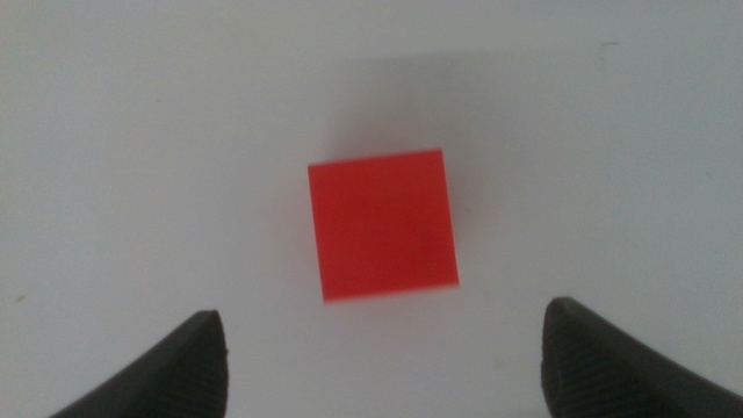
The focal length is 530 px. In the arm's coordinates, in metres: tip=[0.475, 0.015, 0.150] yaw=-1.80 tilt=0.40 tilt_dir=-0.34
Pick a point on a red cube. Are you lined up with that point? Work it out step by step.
Red cube: pixel (380, 201)
Where the gripper would land: (374, 302)
Error right in the picture ≈ 0.004 m
Error up in the picture ≈ 0.037 m
Picture right, in the arm's axes = (cos(yaw), sin(yaw)) = (cos(-1.80), sin(-1.80)) = (-0.227, -0.974)
Picture up, in the arm's axes = (-sin(yaw), cos(yaw)) = (0.974, -0.227)
Move = error right × picture right + error up × picture up = 0.004 × (-0.227, -0.974) + 0.037 × (0.974, -0.227) = (0.035, -0.012) m
Goal = tip + move = (0.475, 0.015) + (0.035, -0.012) = (0.510, 0.003) m
Length of the move = √(0.035² + (-0.012)²) = 0.037 m
Lined up (within 0.02 m)? 0.037 ≥ 0.02, so no
